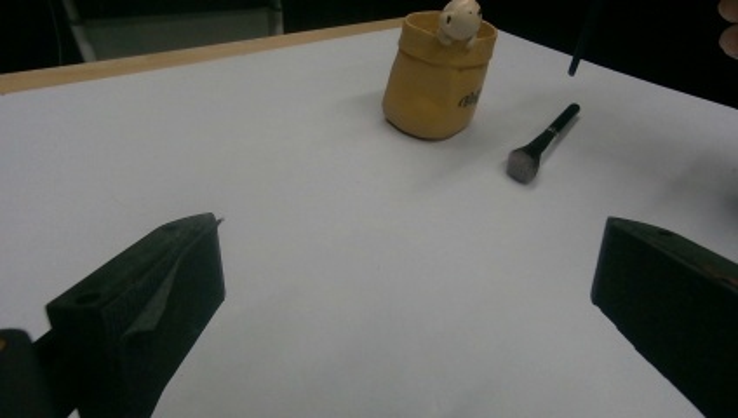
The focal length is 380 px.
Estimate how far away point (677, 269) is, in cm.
7.0
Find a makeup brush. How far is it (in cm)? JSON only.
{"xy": [524, 159], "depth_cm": 26.9}
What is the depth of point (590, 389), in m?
0.163
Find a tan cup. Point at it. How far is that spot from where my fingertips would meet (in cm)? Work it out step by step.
Where the fingertips would meet: at (401, 234), depth ≈ 11.4 cm
Tan cup: at (439, 72), depth ≈ 27.0 cm
Ahead = object depth - fingertip depth = 27.0 - 11.4 = 15.6 cm
Right of the fingertips ≈ 4.0 cm
Down from the fingertips ≈ -10.6 cm
Total distance = sqrt(ahead^2 + right^2 + down^2) = sqrt(15.6^2 + 4.0^2 + (-10.6)^2) = 19.3 cm
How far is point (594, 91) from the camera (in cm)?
42.8
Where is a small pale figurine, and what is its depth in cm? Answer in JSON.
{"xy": [460, 20], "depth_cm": 24.0}
